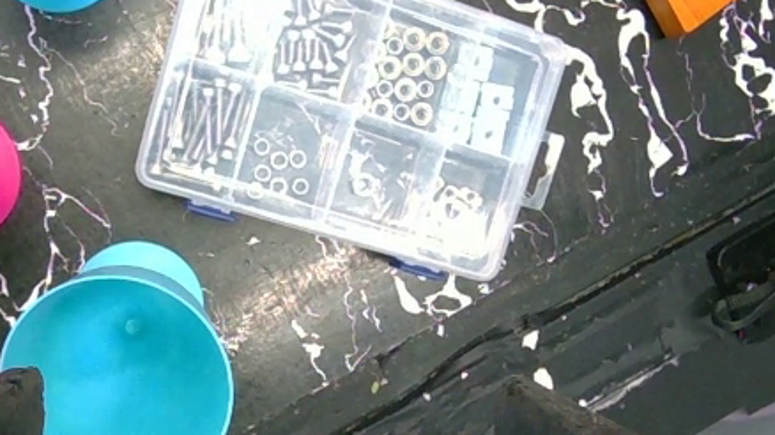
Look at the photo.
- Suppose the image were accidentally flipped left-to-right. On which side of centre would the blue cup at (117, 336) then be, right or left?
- right
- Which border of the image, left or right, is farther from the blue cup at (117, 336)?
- right
